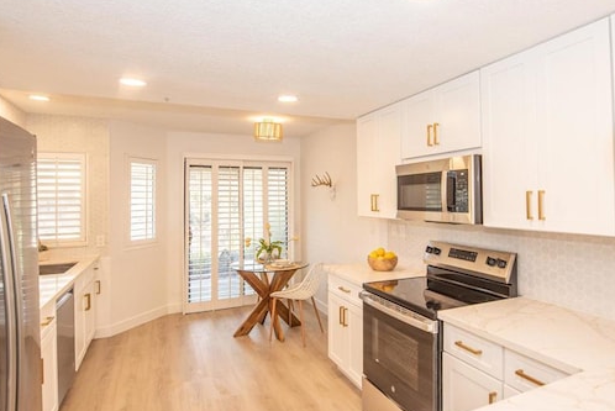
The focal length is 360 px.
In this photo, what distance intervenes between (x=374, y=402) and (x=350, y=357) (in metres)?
0.48

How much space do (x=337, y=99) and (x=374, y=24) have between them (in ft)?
3.80

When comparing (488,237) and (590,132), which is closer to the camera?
(590,132)

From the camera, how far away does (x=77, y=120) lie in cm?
402

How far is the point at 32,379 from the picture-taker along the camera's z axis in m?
1.34

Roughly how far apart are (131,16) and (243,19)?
0.46 metres

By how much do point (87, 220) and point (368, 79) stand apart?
342 cm

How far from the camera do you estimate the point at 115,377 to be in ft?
10.0

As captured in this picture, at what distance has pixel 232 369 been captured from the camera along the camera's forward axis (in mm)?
3197

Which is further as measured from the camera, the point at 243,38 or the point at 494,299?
the point at 494,299

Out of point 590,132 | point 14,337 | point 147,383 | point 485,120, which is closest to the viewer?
point 14,337

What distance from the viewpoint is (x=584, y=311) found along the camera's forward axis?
6.03 ft

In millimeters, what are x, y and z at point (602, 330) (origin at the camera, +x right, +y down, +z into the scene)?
(1352, 575, 1612)

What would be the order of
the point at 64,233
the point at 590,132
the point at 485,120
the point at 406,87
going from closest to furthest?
the point at 590,132 < the point at 485,120 < the point at 406,87 < the point at 64,233

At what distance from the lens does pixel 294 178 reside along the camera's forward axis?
552 centimetres

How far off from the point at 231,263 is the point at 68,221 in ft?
6.71

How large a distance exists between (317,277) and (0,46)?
10.4 ft

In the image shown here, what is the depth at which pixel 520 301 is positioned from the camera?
2059 millimetres

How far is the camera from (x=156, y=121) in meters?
4.33

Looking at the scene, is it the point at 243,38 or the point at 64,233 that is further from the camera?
the point at 64,233

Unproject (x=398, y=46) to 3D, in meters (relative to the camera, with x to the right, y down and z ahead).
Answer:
(0.45, -0.78, 1.83)

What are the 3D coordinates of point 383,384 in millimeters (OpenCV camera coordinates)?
(496, 1173, 2282)

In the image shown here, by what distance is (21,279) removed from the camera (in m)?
1.22
